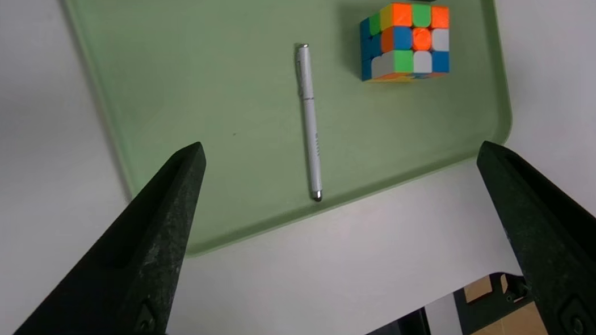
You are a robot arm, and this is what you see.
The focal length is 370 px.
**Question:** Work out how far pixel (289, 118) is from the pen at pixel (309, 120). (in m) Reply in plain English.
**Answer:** About 0.018 metres, straight-line.

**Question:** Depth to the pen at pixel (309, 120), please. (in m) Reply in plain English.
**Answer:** 0.329 metres or so.

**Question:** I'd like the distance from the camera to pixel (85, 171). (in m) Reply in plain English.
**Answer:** Maybe 0.283 metres.

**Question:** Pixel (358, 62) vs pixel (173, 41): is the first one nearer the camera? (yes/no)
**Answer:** no

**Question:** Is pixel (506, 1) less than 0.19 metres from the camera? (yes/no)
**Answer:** no

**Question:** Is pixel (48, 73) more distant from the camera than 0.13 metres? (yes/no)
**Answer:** yes

